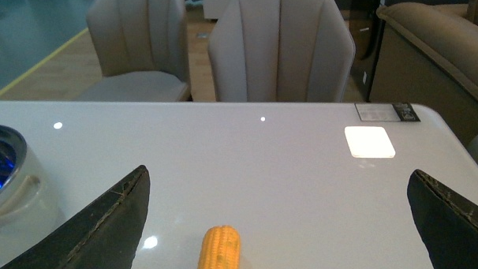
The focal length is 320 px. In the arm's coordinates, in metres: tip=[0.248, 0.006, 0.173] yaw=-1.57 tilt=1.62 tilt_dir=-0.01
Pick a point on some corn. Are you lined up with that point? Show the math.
Corn: pixel (218, 260)
Where the gripper would land if lowered vertically: below the image
Offset right in the image ≈ -0.056 m
Offset up in the image ≈ 0.169 m
Image right, in the arm's axes = (cos(yaw), sin(yaw)) = (cos(-1.57), sin(-1.57)) = (0.001, -1.000)
Image up, in the arm's axes = (-sin(yaw), cos(yaw)) = (1.000, 0.001)
Move = offset right × image right + offset up × image up = -0.056 × (0.001, -1.000) + 0.169 × (1.000, 0.001) = (0.169, 0.056) m
New position = tip + move = (0.248, 0.006) + (0.169, 0.056) = (0.417, 0.062) m
Length of the move = √(0.169² + 0.056²) = 0.178 m
Lined up (within 0.02 m)? 0.178 ≥ 0.02, so no
